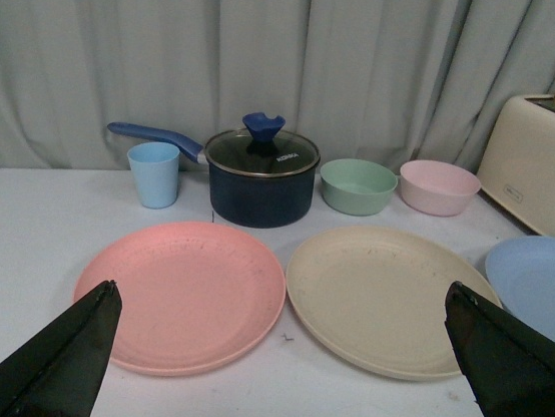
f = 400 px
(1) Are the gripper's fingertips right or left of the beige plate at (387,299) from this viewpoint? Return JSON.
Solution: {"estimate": "left"}
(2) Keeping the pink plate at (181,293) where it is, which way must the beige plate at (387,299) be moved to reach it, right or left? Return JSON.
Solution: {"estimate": "left"}
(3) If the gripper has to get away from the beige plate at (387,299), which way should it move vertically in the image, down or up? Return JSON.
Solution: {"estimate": "up"}
